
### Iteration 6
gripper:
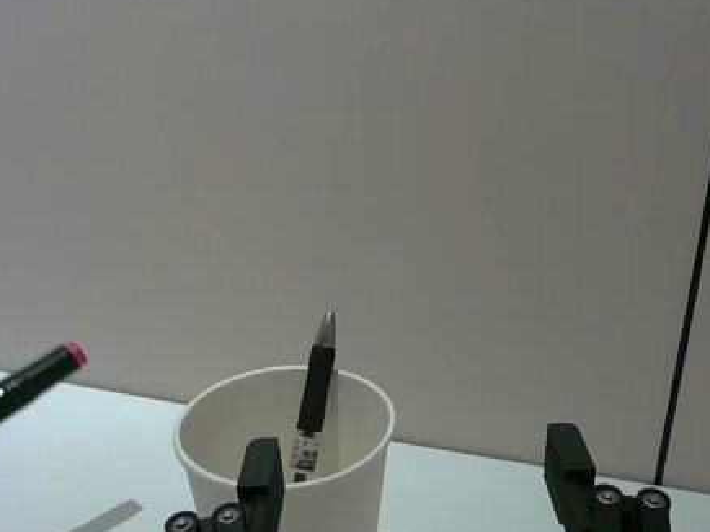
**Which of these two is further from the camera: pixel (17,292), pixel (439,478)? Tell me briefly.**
pixel (17,292)

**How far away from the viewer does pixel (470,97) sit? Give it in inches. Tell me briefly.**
Close to 13.2 inches.

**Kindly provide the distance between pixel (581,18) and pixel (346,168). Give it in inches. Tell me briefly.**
About 5.9 inches, straight-line.


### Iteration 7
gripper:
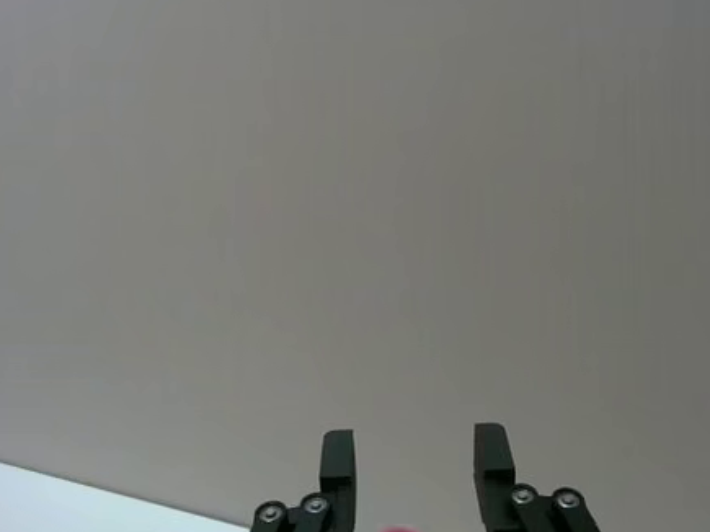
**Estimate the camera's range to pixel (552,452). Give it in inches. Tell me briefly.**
Around 12.3 inches.

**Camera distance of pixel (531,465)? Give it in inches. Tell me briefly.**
Somewhere near 12.7 inches.

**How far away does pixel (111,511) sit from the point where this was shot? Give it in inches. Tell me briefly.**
Close to 19.0 inches.

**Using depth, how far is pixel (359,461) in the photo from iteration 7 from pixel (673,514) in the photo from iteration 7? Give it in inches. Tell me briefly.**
Just about 6.8 inches.


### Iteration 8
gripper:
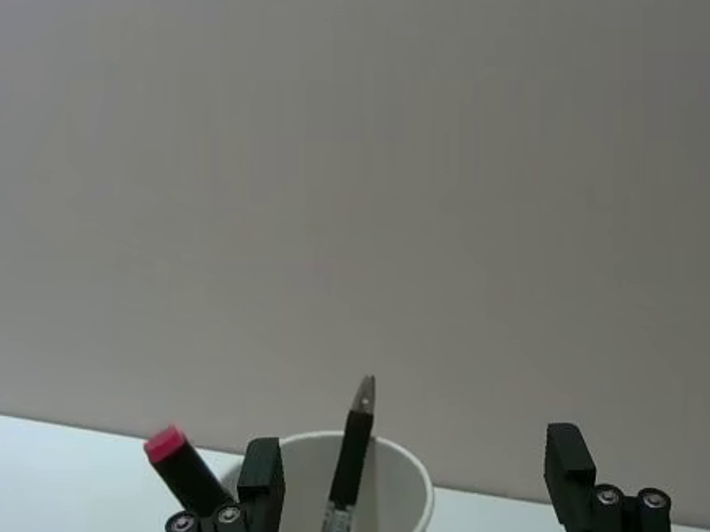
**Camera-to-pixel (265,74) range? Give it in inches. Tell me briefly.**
Depth: 13.9 inches.

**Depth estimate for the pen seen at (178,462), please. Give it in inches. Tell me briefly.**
Estimated at 9.2 inches.

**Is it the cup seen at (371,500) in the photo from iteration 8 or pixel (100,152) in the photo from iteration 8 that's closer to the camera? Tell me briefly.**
The closer one is the cup seen at (371,500) in the photo from iteration 8.

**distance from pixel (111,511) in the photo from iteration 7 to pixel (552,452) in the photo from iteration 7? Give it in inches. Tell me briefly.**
It comes to 13.2 inches.

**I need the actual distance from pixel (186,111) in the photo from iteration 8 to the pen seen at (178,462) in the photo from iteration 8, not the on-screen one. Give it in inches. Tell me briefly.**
About 8.8 inches.

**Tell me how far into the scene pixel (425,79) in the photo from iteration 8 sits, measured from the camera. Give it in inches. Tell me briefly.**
Roughly 12.6 inches from the viewpoint.

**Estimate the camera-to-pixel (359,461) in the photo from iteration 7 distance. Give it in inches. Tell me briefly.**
It's roughly 15.1 inches from the lens.

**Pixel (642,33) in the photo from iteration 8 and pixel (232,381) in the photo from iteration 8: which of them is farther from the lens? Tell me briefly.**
Pixel (232,381) in the photo from iteration 8 is more distant.

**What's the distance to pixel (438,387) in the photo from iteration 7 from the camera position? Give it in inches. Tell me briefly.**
13.2 inches, roughly.

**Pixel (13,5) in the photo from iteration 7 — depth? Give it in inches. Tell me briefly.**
Around 15.4 inches.

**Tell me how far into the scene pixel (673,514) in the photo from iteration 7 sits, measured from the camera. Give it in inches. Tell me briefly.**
11.4 inches.

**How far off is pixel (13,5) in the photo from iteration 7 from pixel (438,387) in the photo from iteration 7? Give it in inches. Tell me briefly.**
Roughly 13.1 inches.

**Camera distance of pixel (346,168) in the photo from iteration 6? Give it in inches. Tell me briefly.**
The camera is 14.8 inches from pixel (346,168) in the photo from iteration 6.

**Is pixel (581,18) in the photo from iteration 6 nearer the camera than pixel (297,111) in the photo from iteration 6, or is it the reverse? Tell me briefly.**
Pixel (581,18) in the photo from iteration 6 is the nearer one.

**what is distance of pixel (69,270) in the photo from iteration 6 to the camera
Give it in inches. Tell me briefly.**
The depth is 18.9 inches.

